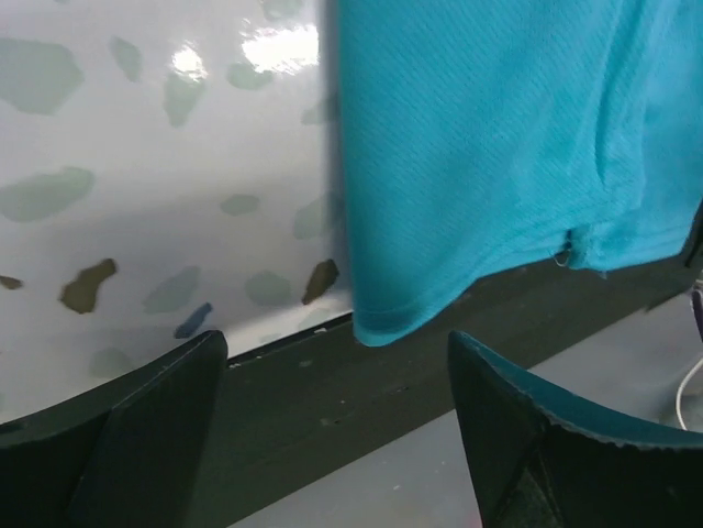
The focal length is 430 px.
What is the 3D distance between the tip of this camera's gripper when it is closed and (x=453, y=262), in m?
0.05

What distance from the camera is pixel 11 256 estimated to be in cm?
10.3

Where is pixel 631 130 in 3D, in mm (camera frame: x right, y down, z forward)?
(108, -54, 168)

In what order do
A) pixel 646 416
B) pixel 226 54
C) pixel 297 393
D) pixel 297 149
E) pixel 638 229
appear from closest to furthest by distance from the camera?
pixel 226 54, pixel 297 149, pixel 297 393, pixel 638 229, pixel 646 416

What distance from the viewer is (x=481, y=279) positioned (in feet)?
0.68

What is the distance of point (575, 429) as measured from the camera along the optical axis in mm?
65

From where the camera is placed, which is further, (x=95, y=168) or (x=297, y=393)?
(x=297, y=393)

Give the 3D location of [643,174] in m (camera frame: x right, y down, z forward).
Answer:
(0.121, -0.040, 0.180)

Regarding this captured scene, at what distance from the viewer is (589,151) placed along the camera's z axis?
169 mm

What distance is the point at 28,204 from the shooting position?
9.8 centimetres

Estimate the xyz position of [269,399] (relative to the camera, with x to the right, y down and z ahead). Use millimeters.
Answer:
(-37, 55, 179)

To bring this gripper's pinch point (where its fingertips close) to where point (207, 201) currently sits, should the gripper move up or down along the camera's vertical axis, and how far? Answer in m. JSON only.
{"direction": "up", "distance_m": 0.043}

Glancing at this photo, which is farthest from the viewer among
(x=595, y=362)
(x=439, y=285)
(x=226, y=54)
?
(x=595, y=362)

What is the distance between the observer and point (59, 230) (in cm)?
10.5

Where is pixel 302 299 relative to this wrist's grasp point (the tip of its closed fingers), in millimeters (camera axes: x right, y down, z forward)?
(-13, -12, 11)

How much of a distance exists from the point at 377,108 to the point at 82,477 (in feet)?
0.34

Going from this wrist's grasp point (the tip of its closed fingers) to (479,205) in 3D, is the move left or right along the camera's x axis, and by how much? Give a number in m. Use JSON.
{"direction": "right", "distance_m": 0.051}

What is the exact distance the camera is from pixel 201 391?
12.2 cm

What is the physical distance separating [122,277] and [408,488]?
265 millimetres

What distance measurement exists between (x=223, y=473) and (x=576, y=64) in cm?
21.3

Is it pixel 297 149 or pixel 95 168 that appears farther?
pixel 297 149

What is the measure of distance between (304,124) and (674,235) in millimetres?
213

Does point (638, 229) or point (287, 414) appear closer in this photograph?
point (287, 414)

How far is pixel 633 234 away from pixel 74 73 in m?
0.23

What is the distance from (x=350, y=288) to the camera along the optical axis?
0.557 ft

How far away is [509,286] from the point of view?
222 mm
